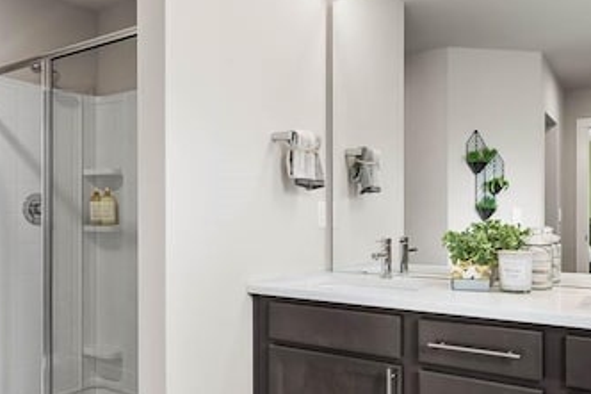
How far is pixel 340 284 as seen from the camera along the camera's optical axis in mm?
2229

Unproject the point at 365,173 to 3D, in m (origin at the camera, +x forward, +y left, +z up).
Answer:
(2.58, -0.32, 0.10)

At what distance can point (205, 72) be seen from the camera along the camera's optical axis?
74.5 inches

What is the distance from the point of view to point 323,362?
1.92m

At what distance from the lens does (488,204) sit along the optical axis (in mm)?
2331

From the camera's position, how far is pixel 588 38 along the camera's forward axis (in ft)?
7.28

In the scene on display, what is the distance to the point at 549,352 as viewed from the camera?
5.06ft

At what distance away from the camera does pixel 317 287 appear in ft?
6.54

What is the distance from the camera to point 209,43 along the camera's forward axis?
191cm

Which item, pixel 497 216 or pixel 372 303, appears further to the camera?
pixel 497 216

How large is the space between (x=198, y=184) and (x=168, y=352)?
56 centimetres

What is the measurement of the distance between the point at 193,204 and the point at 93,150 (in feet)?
3.26

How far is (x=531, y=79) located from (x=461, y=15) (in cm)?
40

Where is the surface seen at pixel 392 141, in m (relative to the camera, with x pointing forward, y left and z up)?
(2.54, -0.44, 0.25)

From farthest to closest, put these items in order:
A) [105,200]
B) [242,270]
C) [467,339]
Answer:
1. [105,200]
2. [242,270]
3. [467,339]

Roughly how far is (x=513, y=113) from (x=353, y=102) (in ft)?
2.29

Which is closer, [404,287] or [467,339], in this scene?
[467,339]

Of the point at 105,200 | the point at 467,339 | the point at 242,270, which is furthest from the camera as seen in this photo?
the point at 105,200

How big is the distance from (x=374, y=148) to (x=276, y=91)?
0.57m

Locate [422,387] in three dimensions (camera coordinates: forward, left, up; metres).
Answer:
(1.73, -0.40, -0.61)

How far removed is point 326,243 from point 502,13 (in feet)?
4.05

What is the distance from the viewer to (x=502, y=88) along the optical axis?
94.2 inches

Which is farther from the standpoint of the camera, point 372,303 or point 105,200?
point 105,200
